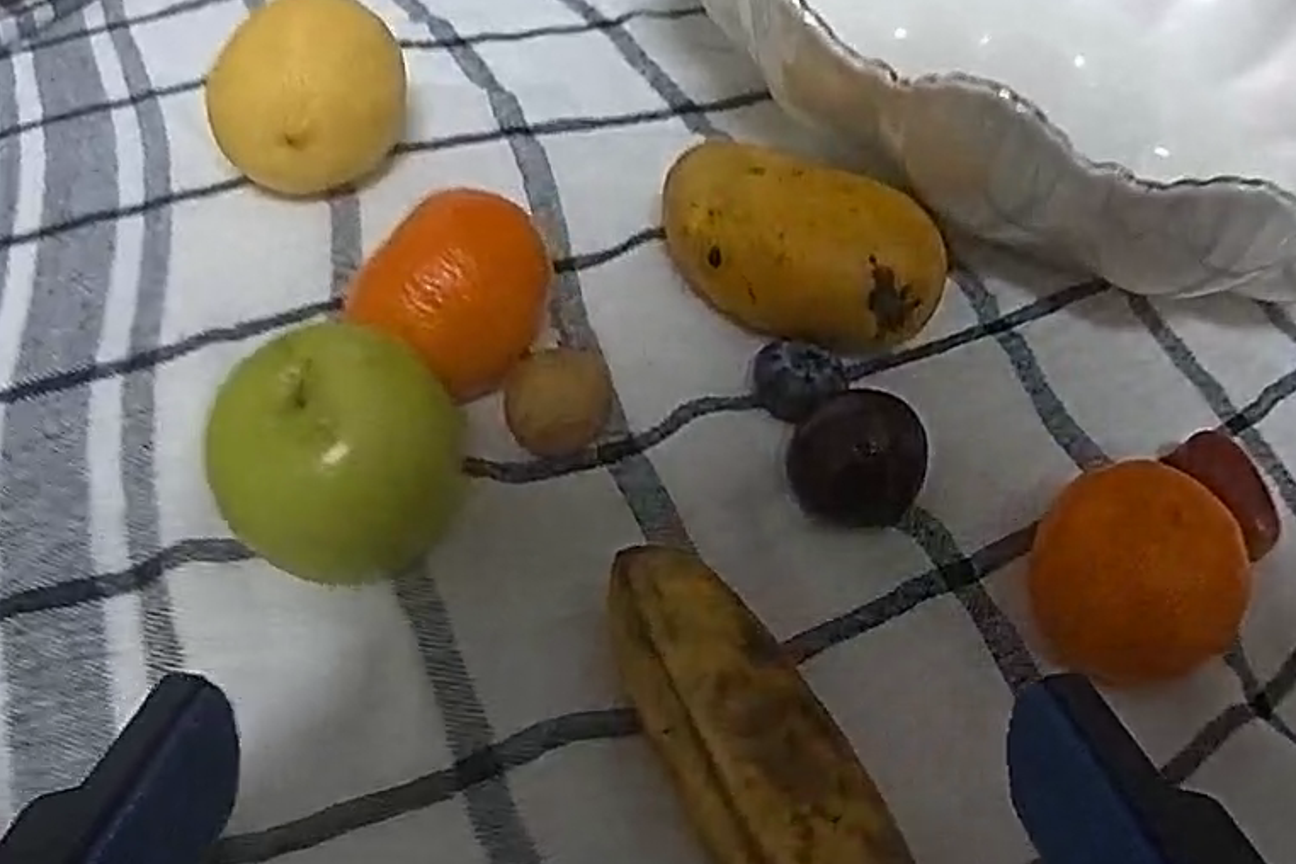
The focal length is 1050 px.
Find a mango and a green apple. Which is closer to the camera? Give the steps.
Mango: pixel (801, 250), depth ≈ 23.0 cm
Green apple: pixel (329, 443), depth ≈ 17.5 cm
Compare the depths: 17.5 < 23.0
Answer: green apple
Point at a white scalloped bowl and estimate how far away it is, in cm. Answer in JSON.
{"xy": [1131, 89], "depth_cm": 35.5}
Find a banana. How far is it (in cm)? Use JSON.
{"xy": [773, 788], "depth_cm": 15.4}
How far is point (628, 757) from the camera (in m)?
0.180
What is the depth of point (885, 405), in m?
0.212
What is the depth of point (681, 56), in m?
0.343
